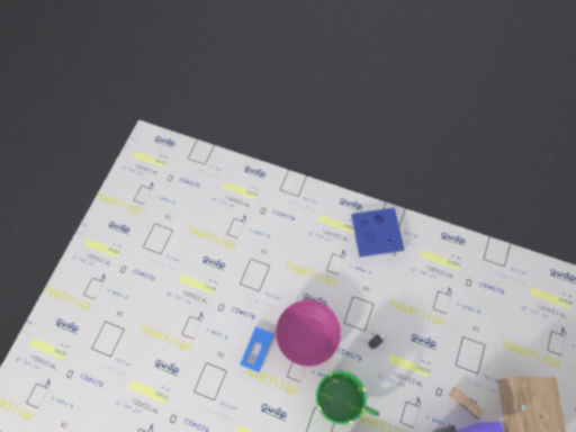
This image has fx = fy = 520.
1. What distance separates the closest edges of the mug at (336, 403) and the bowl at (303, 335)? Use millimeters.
27 millimeters.
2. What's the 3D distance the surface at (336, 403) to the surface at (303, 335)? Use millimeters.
153 millimeters.
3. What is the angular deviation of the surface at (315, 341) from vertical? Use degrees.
90 deg.
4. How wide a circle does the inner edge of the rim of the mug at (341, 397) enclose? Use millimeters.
89 millimeters.
